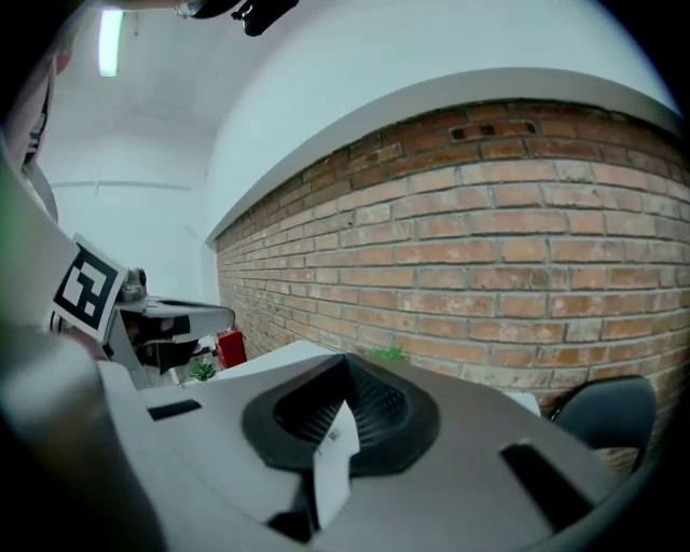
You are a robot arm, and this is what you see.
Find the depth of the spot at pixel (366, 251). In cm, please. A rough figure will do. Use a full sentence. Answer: The image puts the spot at pixel (366, 251) at a depth of 46 centimeters.
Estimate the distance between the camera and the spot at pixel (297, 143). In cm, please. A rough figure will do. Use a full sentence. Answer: The camera sees the spot at pixel (297, 143) at a depth of 40 centimeters.
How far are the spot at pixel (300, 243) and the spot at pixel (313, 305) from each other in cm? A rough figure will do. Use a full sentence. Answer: A straight line from the spot at pixel (300, 243) to the spot at pixel (313, 305) would be 25 centimeters long.
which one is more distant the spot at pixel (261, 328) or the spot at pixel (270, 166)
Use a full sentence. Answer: Of the spot at pixel (261, 328) and the spot at pixel (270, 166), the one farther from the camera is the spot at pixel (261, 328).
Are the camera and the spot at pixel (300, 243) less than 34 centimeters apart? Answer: No
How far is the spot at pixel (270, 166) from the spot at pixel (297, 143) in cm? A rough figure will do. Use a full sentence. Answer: A string stretched from the spot at pixel (270, 166) to the spot at pixel (297, 143) would measure 16 centimeters.
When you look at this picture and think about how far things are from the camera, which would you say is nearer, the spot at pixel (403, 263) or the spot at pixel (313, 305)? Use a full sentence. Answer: Of the spot at pixel (403, 263) and the spot at pixel (313, 305), nearest the camera position is the spot at pixel (403, 263).
